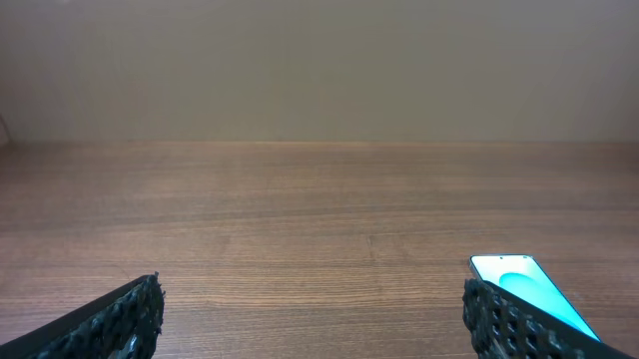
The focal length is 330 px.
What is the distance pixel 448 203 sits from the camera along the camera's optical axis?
1.471 ft

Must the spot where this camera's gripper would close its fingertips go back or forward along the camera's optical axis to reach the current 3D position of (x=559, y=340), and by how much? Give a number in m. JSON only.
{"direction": "back", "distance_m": 0.033}

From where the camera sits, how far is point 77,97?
1.874ft

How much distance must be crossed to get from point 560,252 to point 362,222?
22.7 cm

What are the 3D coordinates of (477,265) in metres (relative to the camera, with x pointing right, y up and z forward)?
(0.164, -0.089, 0.336)

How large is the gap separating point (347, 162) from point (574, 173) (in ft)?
1.241

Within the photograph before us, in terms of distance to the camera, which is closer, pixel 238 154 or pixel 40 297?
pixel 40 297

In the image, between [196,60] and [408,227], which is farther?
[196,60]

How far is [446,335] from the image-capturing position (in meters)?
0.274

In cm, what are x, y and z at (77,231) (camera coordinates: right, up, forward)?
(-29.1, -6.2, 38.5)

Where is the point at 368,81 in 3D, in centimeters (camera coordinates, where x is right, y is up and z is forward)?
(8.7, 17.7, 57.5)

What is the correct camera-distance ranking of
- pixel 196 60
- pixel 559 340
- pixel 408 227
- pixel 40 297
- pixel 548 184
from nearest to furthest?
1. pixel 559 340
2. pixel 40 297
3. pixel 408 227
4. pixel 548 184
5. pixel 196 60

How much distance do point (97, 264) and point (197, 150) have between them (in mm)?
288

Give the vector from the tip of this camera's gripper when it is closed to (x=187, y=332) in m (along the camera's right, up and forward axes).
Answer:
(-0.112, -0.095, 0.177)

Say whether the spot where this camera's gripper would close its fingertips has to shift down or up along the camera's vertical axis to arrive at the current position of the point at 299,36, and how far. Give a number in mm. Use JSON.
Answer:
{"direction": "up", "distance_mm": 272}

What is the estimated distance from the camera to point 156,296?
0.304 feet

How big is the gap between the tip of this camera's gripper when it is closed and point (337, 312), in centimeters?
21.6

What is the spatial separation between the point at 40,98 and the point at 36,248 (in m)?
0.357

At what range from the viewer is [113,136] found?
611 millimetres

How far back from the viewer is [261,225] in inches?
15.74

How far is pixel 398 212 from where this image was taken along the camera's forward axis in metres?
0.428

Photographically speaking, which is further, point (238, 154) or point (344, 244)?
point (238, 154)

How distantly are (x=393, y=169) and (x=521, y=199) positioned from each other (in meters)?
0.189

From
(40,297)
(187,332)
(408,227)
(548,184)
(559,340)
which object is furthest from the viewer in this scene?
(548,184)

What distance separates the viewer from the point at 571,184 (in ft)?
1.644

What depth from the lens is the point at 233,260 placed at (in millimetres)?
347

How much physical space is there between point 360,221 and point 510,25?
0.429 m
